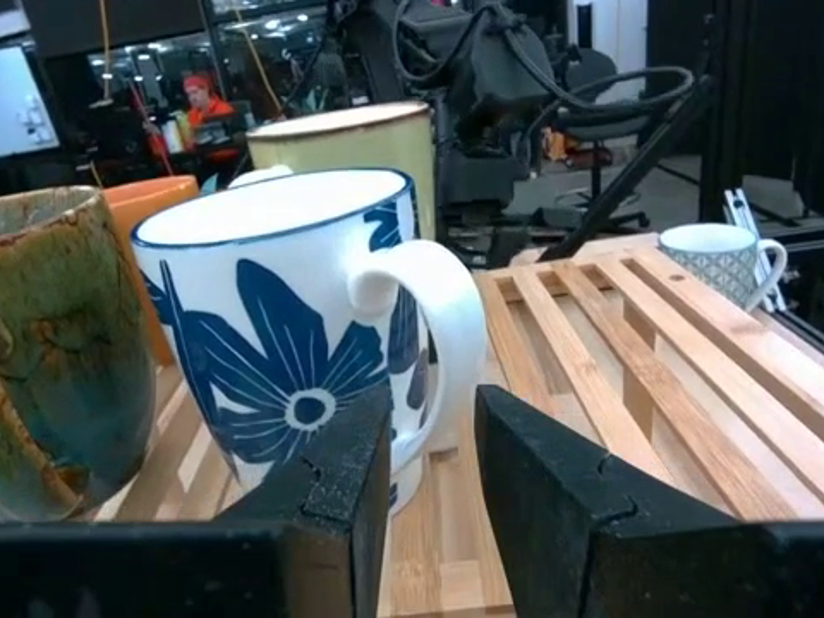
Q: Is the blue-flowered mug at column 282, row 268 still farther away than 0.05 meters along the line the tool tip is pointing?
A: No
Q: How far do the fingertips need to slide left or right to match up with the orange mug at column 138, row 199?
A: 0.138 meters left
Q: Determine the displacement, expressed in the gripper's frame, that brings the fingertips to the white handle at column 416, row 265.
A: 0.002 meters left, 0.022 meters up and 0.027 meters forward
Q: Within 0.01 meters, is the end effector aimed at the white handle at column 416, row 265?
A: No
